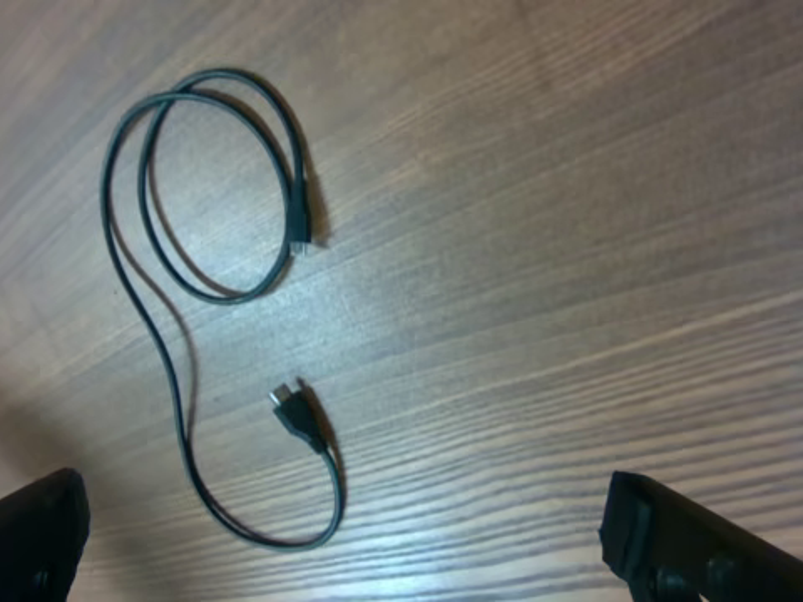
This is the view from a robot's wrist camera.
Determine if the end effector, advanced 11 centimetres along its pointing direction, would still be short of the plug at (296,415). Yes or no? Answer: Yes
Check whether the plug at (296,415) lies right of the TCP. Yes or no? Answer: No
